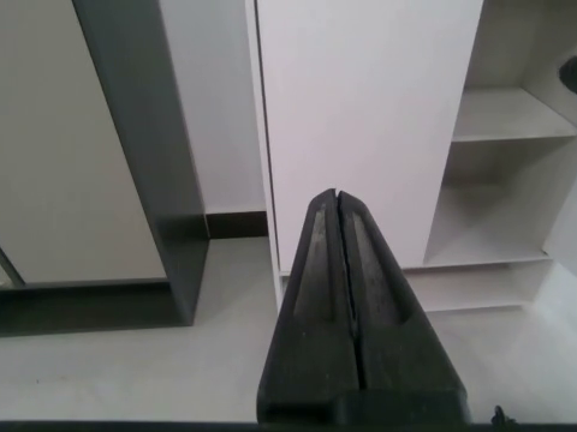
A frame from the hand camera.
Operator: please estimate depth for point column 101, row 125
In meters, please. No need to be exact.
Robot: 0.48 m from the camera.
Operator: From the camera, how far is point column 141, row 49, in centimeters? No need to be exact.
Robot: 55 cm.
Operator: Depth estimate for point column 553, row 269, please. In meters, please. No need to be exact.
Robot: I'd say 0.65 m.
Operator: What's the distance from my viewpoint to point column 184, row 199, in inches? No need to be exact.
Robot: It's roughly 29 in from the lens.
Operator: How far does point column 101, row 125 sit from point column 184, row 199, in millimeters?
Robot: Straight line: 264 mm.
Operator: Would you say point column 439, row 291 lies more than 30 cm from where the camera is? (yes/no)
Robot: Yes.
